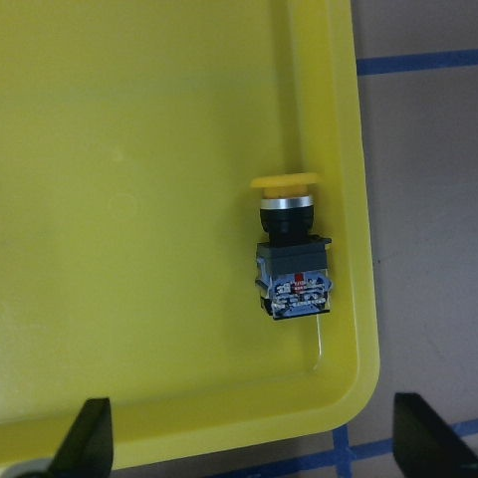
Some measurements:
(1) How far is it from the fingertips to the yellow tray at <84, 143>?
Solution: 0.167 m
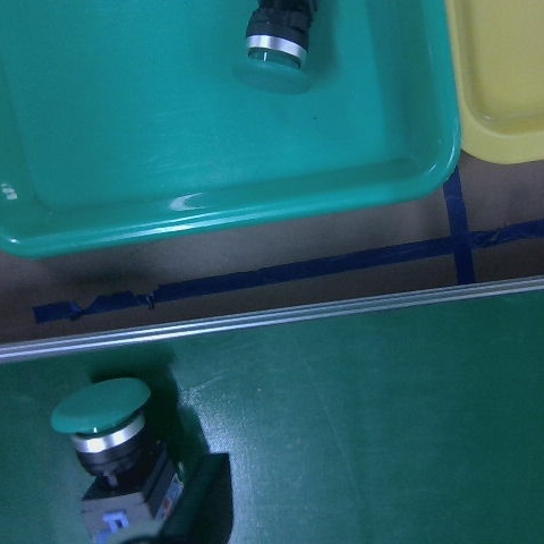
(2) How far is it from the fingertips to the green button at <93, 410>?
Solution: 0.135 m
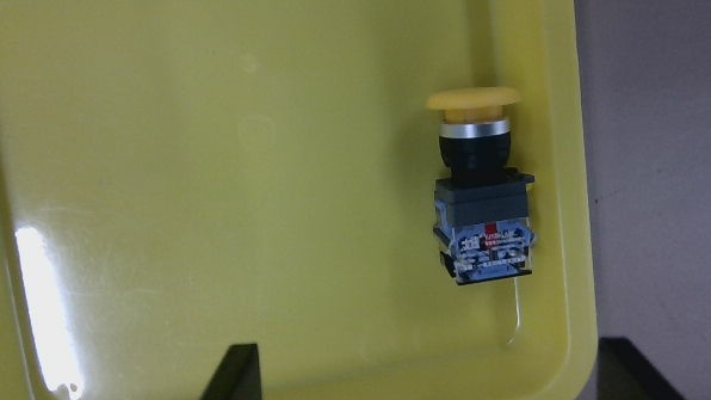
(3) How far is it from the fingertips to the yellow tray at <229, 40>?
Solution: 0.147 m
